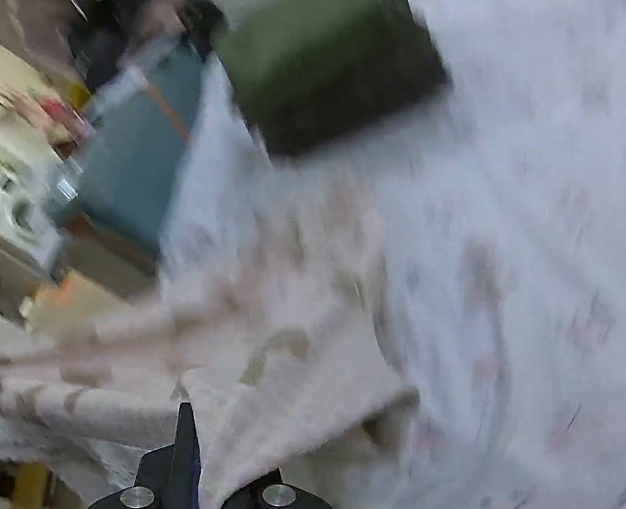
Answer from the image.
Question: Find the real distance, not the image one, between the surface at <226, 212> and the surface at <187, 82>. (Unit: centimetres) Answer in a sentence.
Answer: A straight line from the surface at <226, 212> to the surface at <187, 82> would be 62.2 centimetres long.

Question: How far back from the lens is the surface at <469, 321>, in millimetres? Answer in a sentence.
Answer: Measured from the camera, the surface at <469, 321> is 335 millimetres away.

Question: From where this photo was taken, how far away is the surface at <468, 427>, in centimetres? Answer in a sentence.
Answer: The camera sees the surface at <468, 427> at a depth of 27.7 centimetres.

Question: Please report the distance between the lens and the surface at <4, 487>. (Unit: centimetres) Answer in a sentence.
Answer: The surface at <4, 487> appears at a camera distance of 118.8 centimetres.

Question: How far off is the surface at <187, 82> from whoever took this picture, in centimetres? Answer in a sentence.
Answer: The z-distance from the camera to the surface at <187, 82> is 106.8 centimetres.

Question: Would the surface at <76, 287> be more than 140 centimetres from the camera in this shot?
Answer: Yes

